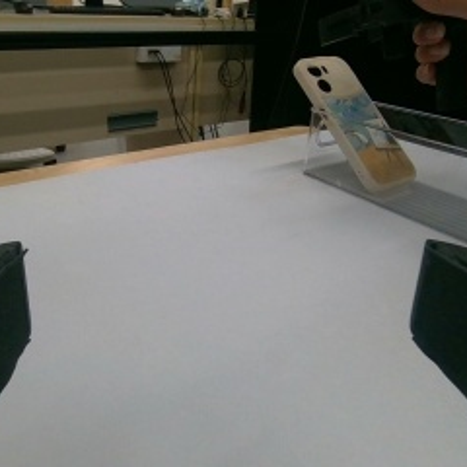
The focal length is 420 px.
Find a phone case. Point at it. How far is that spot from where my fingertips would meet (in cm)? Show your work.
Where the fingertips would meet: pixel (210, 261), depth: about 11.4 cm
Phone case: pixel (331, 86), depth: about 45.8 cm
Forward = object depth - fingertip depth = 45.8 - 11.4 = 34.4 cm
Right of the fingertips: about 16.1 cm
Down from the fingertips: about -16.8 cm
Straight-line distance = sqrt(forward^2 + right^2 + down^2) = sqrt(34.4^2 + 16.1^2 + (-16.8)^2) = 41.5 cm
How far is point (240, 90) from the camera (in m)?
1.820
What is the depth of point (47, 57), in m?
1.366
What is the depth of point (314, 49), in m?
1.321
